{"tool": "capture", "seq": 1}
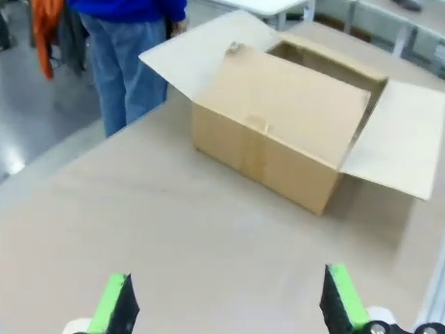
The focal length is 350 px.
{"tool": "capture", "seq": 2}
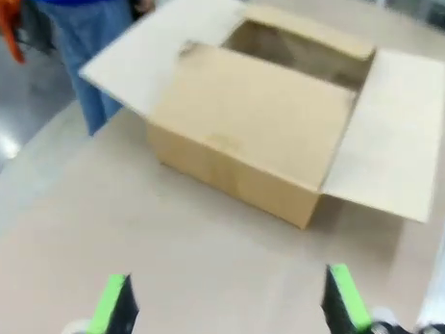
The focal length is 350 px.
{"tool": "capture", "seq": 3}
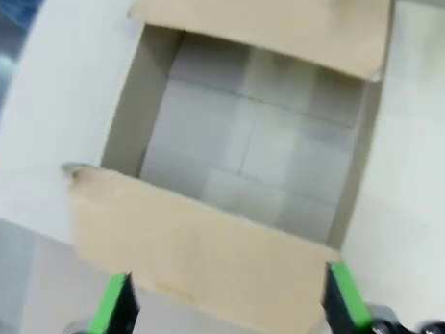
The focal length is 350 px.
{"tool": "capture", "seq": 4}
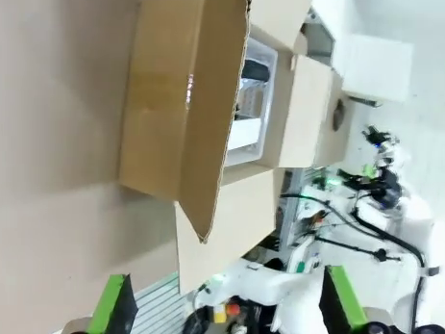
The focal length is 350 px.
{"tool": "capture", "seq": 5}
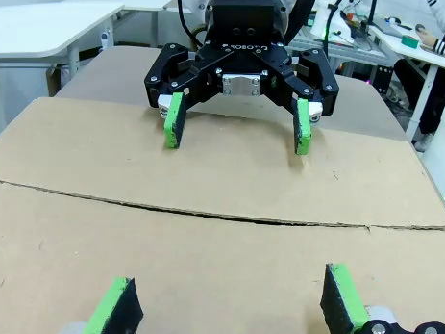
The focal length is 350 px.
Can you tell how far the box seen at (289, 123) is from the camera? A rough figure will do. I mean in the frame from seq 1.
Approx. 49 cm.
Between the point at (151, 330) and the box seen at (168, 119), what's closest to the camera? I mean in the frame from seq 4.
The box seen at (168, 119).
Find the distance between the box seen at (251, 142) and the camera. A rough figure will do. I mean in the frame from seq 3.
Approx. 41 cm.
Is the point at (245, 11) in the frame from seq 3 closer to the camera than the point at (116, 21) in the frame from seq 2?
Yes.
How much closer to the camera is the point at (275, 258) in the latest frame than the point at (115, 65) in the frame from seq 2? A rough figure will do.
32 cm.
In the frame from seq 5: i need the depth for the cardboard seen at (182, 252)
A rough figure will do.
Approx. 18 cm.
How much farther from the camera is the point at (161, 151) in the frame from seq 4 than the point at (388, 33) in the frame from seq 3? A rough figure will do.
11 cm.
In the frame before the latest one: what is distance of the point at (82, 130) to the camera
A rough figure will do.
Approx. 39 cm.
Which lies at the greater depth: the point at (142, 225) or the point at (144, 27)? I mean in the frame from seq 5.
The point at (144, 27).
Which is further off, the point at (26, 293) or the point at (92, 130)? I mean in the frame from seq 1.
The point at (92, 130).
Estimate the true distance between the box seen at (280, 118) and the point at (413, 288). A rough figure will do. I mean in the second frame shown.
Approx. 30 cm.
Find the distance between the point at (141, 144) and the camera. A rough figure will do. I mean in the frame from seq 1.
Approx. 62 cm.
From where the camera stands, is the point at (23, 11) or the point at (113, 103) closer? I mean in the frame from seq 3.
The point at (113, 103).
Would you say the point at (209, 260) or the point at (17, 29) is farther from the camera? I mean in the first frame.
The point at (17, 29).
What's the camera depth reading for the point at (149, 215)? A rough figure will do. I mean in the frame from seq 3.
Approx. 27 cm.
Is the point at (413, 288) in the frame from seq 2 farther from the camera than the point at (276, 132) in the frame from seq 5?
Yes.
